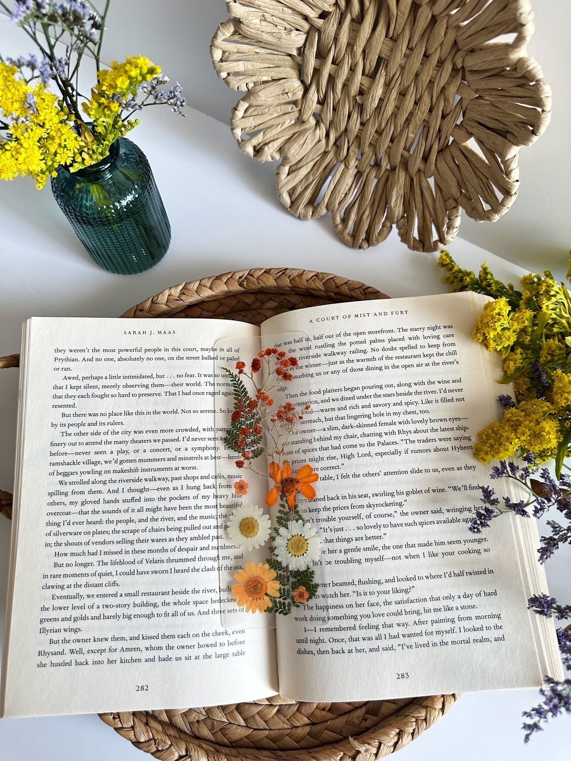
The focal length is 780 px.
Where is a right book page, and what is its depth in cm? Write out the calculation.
Pixel: (408, 512)
Opposite edges: (387, 299), (426, 692)
Size in the image = √((426 - 387)² + (692 - 299)²) = 395 px
Physical size ≈ 20.7 cm
Depth = focal length · physical size / size in the image = 780 · 20.7 / 395 = 40.9 cm
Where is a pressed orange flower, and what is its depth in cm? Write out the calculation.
Pixel: (290, 483)
Opposite edges: (266, 494), (318, 476)
Size in the image = √((318 - 266)² + (494 - 476)²) = 55 px
Physical size ≈ 2.9 cm
Depth = focal length · physical size / size in the image = 780 · 2.9 / 55 = 41.1 cm
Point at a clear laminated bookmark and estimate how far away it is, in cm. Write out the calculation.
Pixel: (269, 485)
Opposite edges: (259, 339), (276, 625)
Size in the image = √((276 - 259)² + (625 - 339)²) = 287 px
Physical size ≈ 15.3 cm
Depth = focal length · physical size / size in the image = 780 · 15.3 / 287 = 41.6 cm
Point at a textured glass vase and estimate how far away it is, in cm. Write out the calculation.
Pixel: (115, 209)
Opposite edges: (94, 165), (145, 269)
Size in the image = √((145 - 94)² + (269 - 165)²) = 116 px
Physical size ≈ 6.4 cm
Depth = focal length · physical size / size in the image = 780 · 6.4 / 116 = 43.0 cm
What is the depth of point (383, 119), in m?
0.423
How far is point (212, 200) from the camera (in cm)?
50.6
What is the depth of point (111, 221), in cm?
43.4
